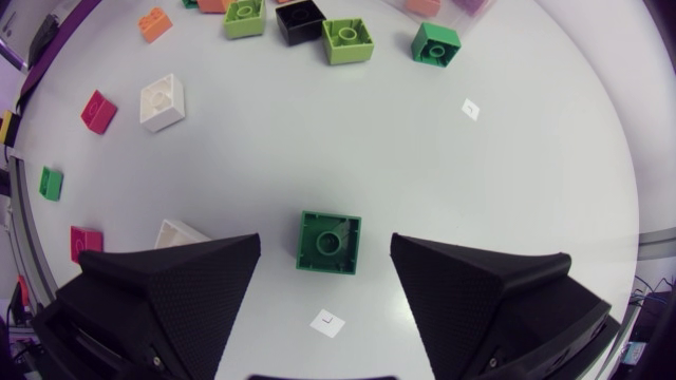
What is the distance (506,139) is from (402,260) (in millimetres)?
160

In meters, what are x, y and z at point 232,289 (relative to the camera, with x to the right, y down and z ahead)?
(-0.036, 0.042, 0.078)

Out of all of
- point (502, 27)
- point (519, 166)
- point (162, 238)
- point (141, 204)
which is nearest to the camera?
point (162, 238)

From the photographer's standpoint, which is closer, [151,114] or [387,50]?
[151,114]

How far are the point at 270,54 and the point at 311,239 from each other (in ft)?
0.469

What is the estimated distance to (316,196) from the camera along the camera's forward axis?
14.9cm

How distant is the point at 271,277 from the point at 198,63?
178mm

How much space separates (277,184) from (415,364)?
165 millimetres

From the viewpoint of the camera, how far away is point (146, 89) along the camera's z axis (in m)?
0.136

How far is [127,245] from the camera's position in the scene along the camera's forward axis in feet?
0.439

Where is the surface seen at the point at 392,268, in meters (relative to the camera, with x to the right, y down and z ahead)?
(0.041, 0.058, 0.142)

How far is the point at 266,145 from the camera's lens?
0.507ft

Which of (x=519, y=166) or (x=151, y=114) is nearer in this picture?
(x=151, y=114)

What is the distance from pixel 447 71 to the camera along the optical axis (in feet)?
0.577

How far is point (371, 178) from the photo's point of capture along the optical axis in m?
0.153

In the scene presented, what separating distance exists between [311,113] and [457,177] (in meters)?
0.115

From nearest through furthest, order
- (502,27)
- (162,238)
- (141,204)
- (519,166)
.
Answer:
(162,238)
(141,204)
(519,166)
(502,27)

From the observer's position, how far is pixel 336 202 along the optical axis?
14.9 cm

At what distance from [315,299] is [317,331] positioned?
2.4 cm

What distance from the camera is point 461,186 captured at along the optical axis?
0.156 m

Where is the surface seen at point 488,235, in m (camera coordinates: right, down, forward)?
(0.121, 0.044, 0.149)

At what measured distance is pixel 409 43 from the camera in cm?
17.9
